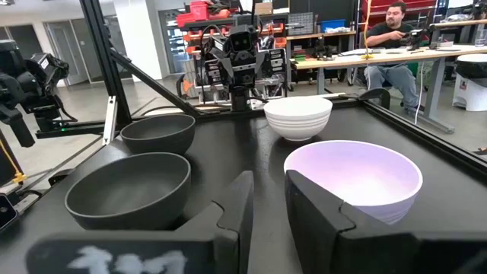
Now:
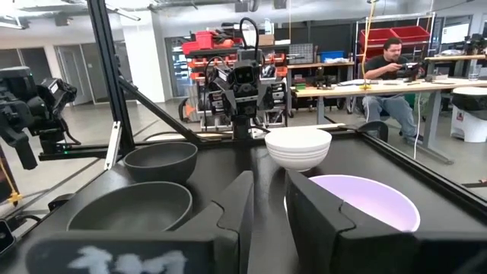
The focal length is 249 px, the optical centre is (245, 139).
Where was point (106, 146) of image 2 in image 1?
[102, 122]
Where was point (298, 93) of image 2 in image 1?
[298, 65]
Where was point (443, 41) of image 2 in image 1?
[450, 5]
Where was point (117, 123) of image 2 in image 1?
[112, 98]
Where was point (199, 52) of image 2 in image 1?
[194, 24]
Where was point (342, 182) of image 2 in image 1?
[344, 148]
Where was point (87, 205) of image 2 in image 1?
[85, 177]
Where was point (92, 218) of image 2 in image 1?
[90, 189]
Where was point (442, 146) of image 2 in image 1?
[443, 116]
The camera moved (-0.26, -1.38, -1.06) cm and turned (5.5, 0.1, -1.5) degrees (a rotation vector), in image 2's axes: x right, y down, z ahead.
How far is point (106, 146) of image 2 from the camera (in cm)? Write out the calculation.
In image 1: (102, 122)
Lens distortion: small
Without the rotation = (102, 122) rotated by (-5.5, -0.1, 1.5) degrees = (102, 142)
Parallax in x = 102 − 106 = -4 px, too small to triangulate
Estimated depth ≈ 78.6 cm
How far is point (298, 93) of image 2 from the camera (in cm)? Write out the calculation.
In image 1: (298, 65)
Lens distortion: small
Without the rotation = (298, 65) rotated by (-5.5, -0.1, 1.5) degrees = (298, 92)
Parallax in y = 92 − 93 = -1 px, too small to triangulate
Estimated depth ≈ 231.1 cm
